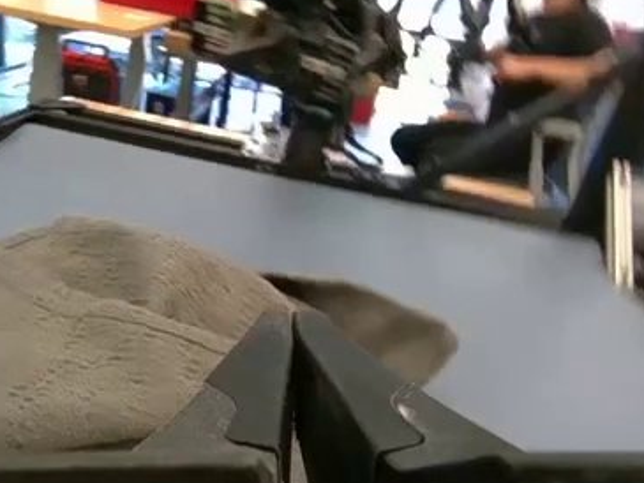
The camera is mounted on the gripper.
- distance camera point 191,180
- 69.8 cm
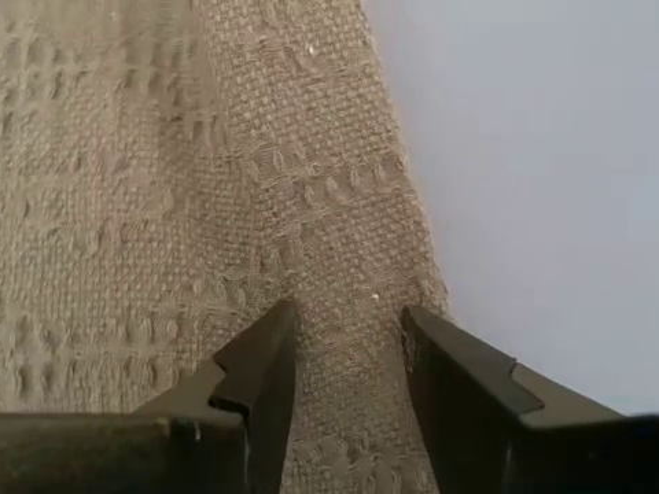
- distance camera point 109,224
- 11.2 cm
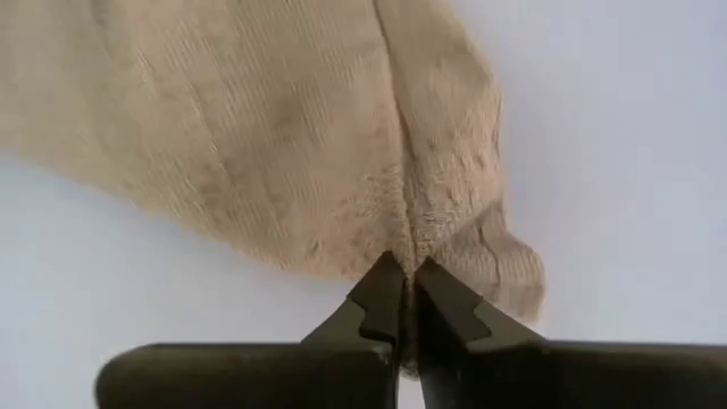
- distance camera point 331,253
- 13.0 cm
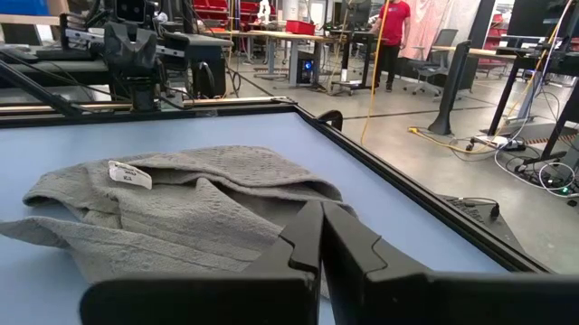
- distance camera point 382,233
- 35.3 cm
